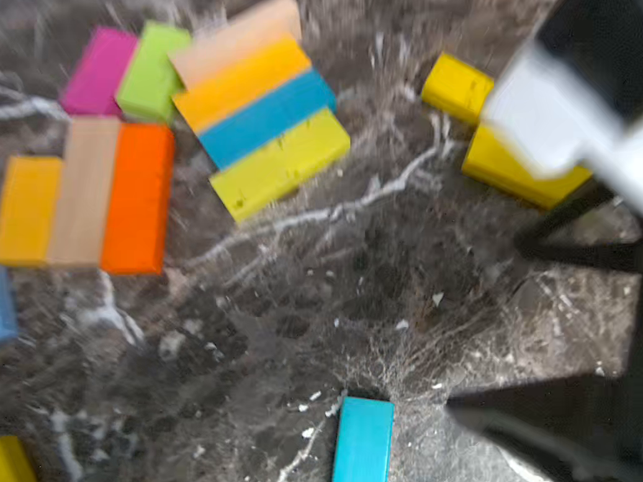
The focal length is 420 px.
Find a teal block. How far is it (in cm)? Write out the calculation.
Position in the image: (360, 461)
Edges: (333, 456), (389, 462)
Size in the image = sqrt((389 - 333)^2 + (462 - 456)^2) = 56 px
Physical size: about 3.1 cm
Depth = focal length * physical size / size in the image = 420 * 3.1 / 56 = 23.2 cm
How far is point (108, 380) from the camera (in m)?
0.24
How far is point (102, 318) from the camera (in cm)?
24.6
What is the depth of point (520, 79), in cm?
10.0
